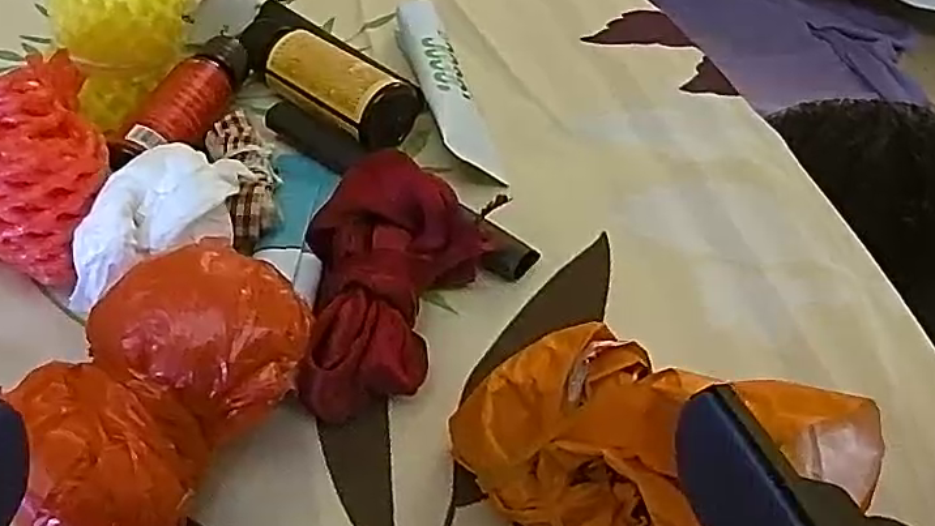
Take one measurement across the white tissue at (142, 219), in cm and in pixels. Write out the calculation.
Physical span ≈ 4.8 cm
Endpoints: (74, 255), (243, 166)
Span in the image = sqrt((243 - 74)^2 + (255 - 166)^2) = 191 px
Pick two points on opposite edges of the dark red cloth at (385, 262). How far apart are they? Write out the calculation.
Physical span ≈ 6.5 cm
Endpoints: (313, 413), (429, 173)
Span in the image = sqrt((429 - 313)^2 + (413 - 173)^2) = 267 px
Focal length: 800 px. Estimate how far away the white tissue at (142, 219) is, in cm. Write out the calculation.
Distance from the camera = focal length * physical span / span in the image = 800 * 4.8 / 191 = 20.1 cm
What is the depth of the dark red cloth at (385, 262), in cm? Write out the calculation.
Distance from the camera = focal length * physical span / span in the image = 800 * 6.5 / 267 = 19.5 cm
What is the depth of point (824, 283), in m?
0.202
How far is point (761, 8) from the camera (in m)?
1.509
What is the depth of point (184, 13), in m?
0.247
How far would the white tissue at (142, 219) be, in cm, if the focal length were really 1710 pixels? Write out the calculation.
Distance from the camera = focal length * physical span / span in the image = 1710 * 4.8 / 191 = 43.0 cm
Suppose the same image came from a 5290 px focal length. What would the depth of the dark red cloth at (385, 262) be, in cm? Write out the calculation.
Distance from the camera = focal length * physical span / span in the image = 5290 * 6.5 / 267 = 128.8 cm
